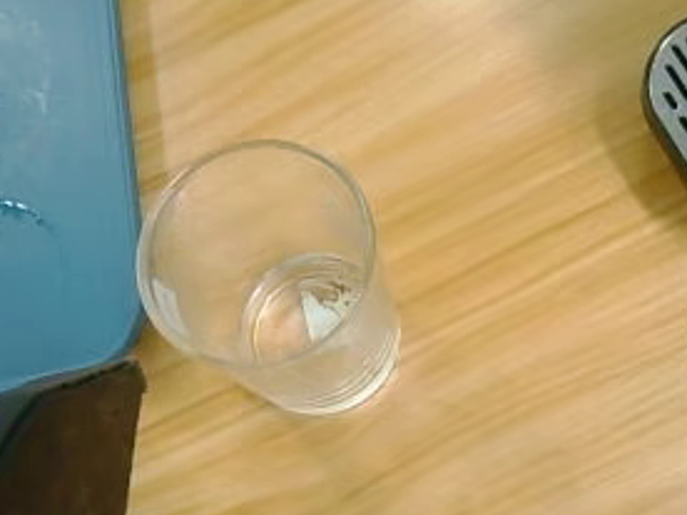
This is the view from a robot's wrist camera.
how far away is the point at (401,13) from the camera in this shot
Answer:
0.350 metres.
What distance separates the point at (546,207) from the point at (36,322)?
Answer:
0.216 metres.
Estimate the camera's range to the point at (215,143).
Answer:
0.343 metres.
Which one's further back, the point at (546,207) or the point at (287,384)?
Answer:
The point at (546,207).
